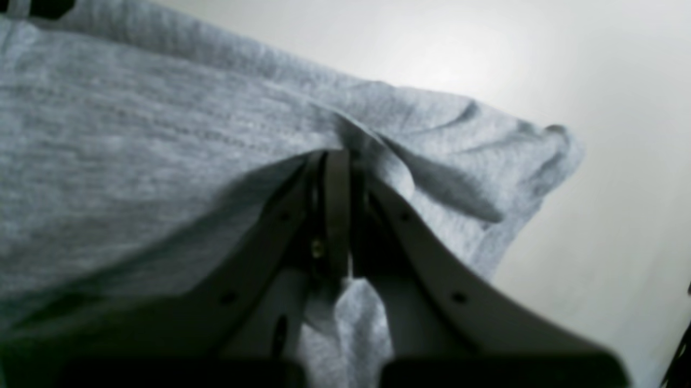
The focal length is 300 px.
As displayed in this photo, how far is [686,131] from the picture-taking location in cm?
22.2

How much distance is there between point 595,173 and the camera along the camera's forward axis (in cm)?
18.8

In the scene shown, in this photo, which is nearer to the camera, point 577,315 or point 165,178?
point 165,178

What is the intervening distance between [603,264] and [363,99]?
234 mm

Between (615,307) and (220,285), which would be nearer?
(220,285)

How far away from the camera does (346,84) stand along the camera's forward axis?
0.365ft

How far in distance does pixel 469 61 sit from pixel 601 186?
14.3 cm

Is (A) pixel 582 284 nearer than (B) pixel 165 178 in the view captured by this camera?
No

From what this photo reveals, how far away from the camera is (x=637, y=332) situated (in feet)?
0.908

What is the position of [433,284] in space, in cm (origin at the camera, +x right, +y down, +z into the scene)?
(1.8, 1.9, 6.1)

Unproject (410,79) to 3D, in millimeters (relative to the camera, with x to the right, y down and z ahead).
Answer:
(26, -47, 120)

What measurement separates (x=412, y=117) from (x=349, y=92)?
0.030 metres

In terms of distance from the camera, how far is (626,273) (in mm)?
240

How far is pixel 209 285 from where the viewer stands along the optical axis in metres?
0.062

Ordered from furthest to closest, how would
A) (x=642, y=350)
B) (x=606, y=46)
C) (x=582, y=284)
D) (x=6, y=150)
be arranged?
(x=642, y=350) → (x=582, y=284) → (x=606, y=46) → (x=6, y=150)

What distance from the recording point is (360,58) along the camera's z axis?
10.9 cm

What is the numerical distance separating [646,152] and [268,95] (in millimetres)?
260

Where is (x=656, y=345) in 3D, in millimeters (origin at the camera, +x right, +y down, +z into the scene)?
(325, 159, 303)

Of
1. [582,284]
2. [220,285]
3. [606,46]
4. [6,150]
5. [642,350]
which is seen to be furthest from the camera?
[642,350]

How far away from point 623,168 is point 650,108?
4.3 cm

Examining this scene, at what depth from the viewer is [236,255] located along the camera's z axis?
0.231 ft

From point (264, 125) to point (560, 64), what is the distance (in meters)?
0.153

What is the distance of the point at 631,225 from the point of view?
0.224 meters
